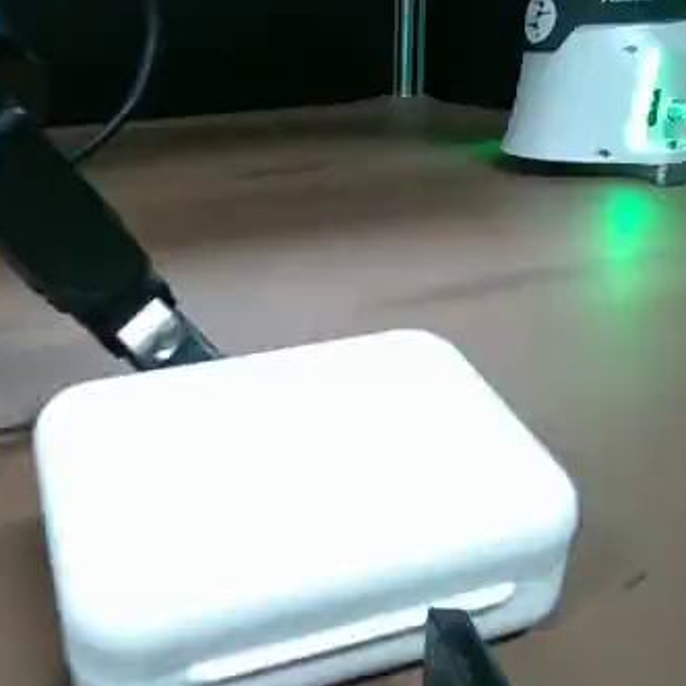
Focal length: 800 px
Give the true size of the lid at (238, 505) along its longest axis. Measure in cm. Number only.
Answer:
10.7
How far from the camera would you say the lid at (238, 505) is (cm)? Number only.
Answer:
16.1
